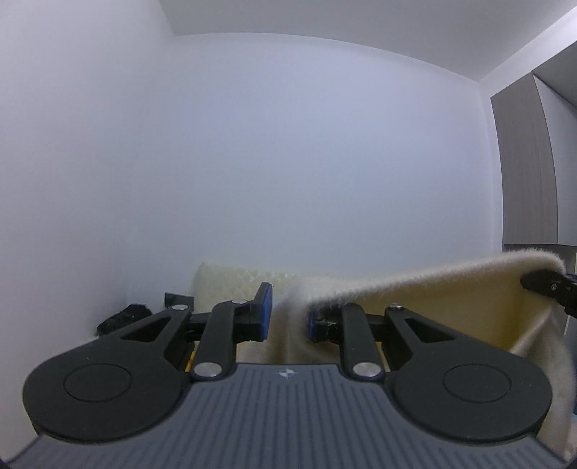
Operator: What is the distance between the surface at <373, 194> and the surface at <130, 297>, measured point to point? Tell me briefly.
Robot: Roughly 5.2 feet.
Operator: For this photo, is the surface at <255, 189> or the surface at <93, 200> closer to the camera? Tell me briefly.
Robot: The surface at <93, 200> is closer.
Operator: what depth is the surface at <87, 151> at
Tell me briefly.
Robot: 3.1 feet or so.
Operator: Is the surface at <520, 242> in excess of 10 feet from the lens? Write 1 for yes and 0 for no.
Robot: 0
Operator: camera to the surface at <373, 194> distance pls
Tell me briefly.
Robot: It's roughly 4.8 feet from the lens.
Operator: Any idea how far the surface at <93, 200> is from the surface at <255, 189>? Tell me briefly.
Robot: Around 2.9 feet, point to point.
